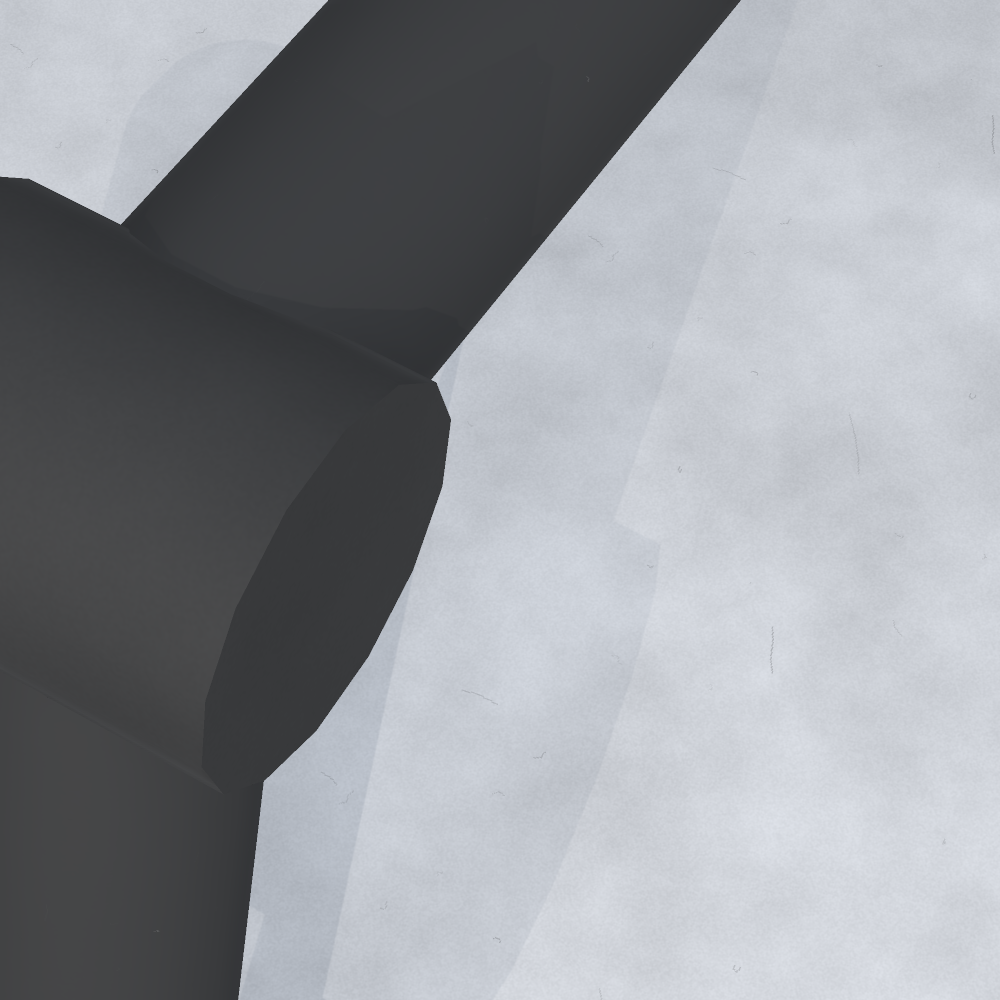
Operator: How much distance separates the camera from the spot at pixel (596, 27)?
Robot: The camera is 46.8 cm from the spot at pixel (596, 27).
Operator: By what amount is the spot at pixel (447, 497) deeper than the spot at pixel (190, 685)?
Robot: 52.5 cm, approximately.
Operator: Find the depth of the spot at pixel (34, 806).
Robot: Close to 45.2 cm.
Operator: The spot at pixel (381, 482): more than 20 cm from the lens or not?
Robot: yep
Operator: Looking at this photo, what's the depth of the spot at pixel (356, 553)?
Robot: It's roughly 43.1 cm from the lens.
Operator: What is the depth value of the spot at pixel (230, 765)?
Robot: Estimated at 42.5 cm.
Operator: Estimate the distance that separates the spot at pixel (381, 482) and the spot at pixel (230, 765).
Robot: They're about 4.1 cm apart.
